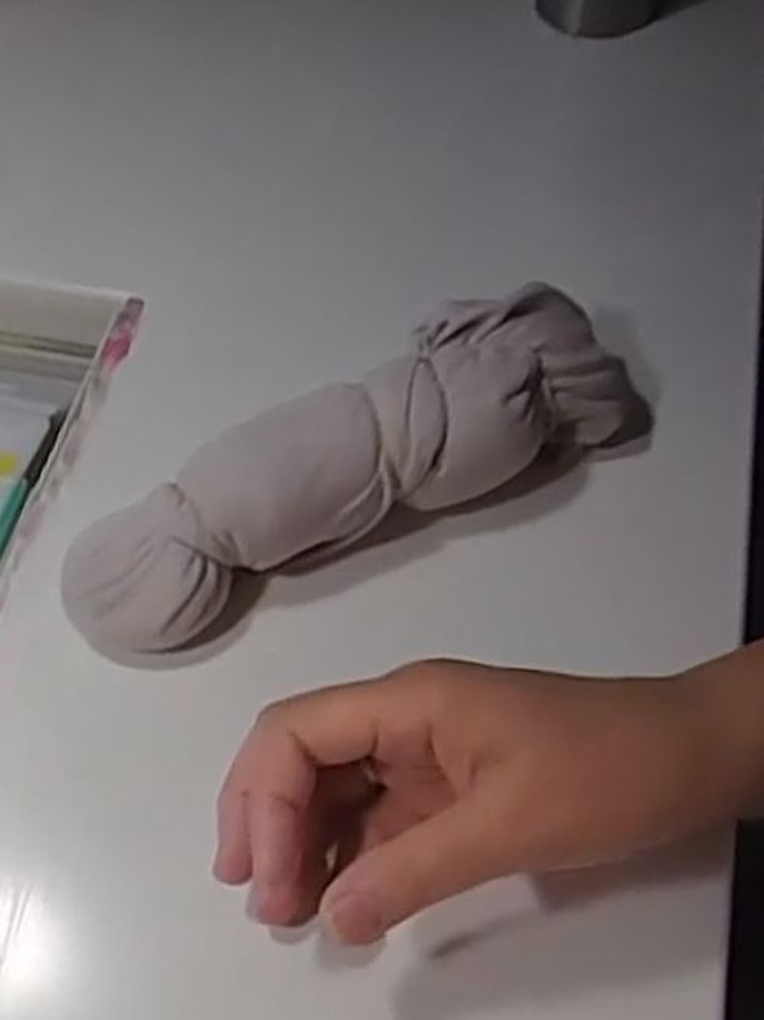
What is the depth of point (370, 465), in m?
0.396
